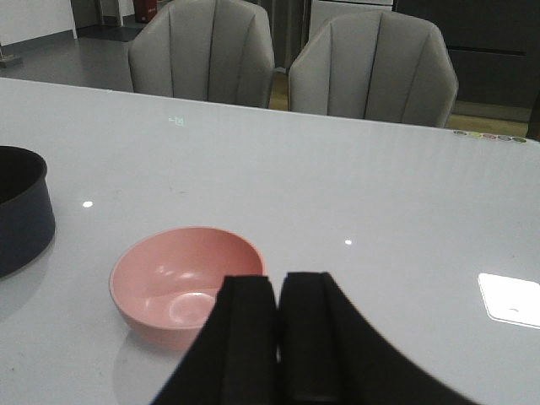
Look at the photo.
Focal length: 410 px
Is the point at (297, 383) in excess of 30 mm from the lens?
yes
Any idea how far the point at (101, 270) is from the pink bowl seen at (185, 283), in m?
0.103 m
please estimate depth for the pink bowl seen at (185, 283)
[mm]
419 mm
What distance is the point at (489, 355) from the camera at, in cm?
38.2 cm
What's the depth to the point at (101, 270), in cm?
45.3 cm
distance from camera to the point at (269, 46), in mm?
1278 mm
